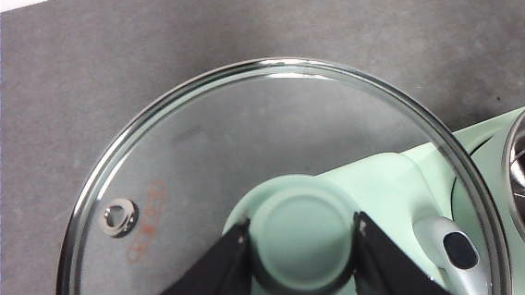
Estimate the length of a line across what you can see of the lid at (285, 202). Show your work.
Physical size: about 15.3 cm
Opposite edges: (71, 217), (486, 189)
Apparent size = sqrt((486 - 71)^2 + (217 - 189)^2) = 416 px
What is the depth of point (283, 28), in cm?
48.3
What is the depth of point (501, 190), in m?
0.281
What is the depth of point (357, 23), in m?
0.491
